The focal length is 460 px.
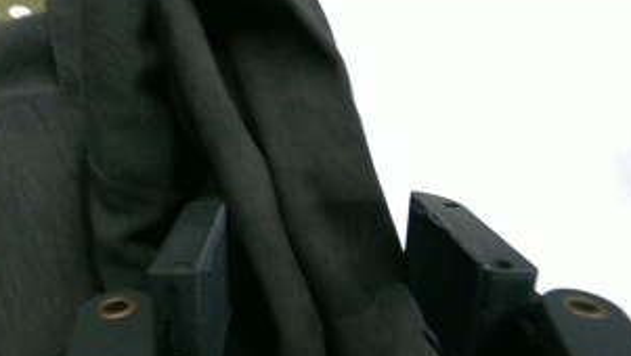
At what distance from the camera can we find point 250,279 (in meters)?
0.095

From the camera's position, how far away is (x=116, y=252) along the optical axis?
0.100m

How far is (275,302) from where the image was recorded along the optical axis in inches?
3.47

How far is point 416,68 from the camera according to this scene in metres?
0.298

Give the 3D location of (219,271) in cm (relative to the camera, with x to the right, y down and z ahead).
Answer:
(-1.8, 1.7, 8.2)

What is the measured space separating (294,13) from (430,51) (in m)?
0.226

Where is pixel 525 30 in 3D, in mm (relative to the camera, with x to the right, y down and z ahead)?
(155, -109, 353)

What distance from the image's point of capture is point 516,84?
0.329m

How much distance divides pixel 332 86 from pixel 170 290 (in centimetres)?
5.8

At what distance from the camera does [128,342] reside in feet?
0.192

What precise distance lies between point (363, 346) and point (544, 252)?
236 mm

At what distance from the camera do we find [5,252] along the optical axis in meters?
0.105

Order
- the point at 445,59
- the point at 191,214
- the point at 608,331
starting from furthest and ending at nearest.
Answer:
the point at 445,59 > the point at 191,214 > the point at 608,331

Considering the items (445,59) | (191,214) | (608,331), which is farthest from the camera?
(445,59)

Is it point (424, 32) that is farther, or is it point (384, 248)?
point (424, 32)

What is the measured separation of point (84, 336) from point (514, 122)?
0.310 metres

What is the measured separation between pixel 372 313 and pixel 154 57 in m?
0.073

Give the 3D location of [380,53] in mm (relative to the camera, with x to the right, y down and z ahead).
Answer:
(40, -78, 291)

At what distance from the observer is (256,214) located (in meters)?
0.092

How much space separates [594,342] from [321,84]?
0.228 ft

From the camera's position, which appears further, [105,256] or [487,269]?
[105,256]

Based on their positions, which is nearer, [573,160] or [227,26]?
[227,26]

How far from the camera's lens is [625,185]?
336mm
